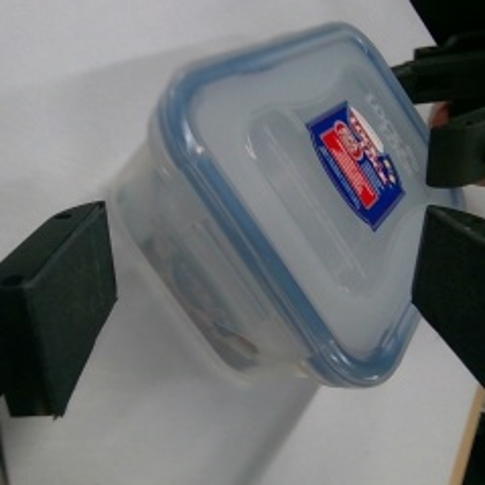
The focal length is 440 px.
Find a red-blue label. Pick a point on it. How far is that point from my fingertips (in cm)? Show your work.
Where the fingertips would meet: at (255, 224), depth ≈ 10.8 cm
Red-blue label: at (348, 143), depth ≈ 14.2 cm
Forward = object depth − fingertip depth = 14.2 − 10.8 = 3.4 cm
Right of the fingertips ≈ 3.2 cm
Down from the fingertips ≈ -2.8 cm
Distance = √(forward² + right² + down²) = √(3.4² + 3.2² + (-2.8)²) = 5.4 cm
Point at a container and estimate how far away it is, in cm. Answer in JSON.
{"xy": [285, 274], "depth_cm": 11.1}
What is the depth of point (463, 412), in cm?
22.1
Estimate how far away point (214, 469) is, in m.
0.13
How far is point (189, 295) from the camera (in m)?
0.14
